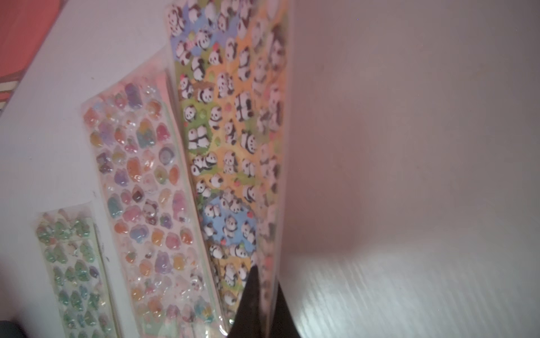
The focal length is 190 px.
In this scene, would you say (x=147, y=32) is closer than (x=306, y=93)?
No

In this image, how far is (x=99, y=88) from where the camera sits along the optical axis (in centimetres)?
14.9

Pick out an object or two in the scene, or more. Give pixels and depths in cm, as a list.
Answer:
- panda sheet [227,117]: 10.8 cm

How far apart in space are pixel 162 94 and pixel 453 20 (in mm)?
148

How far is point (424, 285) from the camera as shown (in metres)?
0.086

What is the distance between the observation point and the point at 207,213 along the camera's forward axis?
0.121 metres

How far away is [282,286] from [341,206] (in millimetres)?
56

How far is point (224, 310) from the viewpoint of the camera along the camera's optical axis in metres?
0.125

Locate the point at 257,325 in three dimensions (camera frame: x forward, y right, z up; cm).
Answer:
(6.2, -0.1, -4.8)

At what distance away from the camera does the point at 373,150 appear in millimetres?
87

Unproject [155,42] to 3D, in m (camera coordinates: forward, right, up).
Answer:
(0.124, -0.069, 0.077)

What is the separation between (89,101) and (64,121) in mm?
43

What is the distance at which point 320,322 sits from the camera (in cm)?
10.5

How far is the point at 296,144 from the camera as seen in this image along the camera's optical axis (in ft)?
0.325

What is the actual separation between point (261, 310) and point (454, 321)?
87 mm

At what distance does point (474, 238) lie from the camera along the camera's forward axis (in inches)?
3.06

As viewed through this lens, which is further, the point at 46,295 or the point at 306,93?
the point at 46,295

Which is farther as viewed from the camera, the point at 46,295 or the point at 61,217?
the point at 46,295
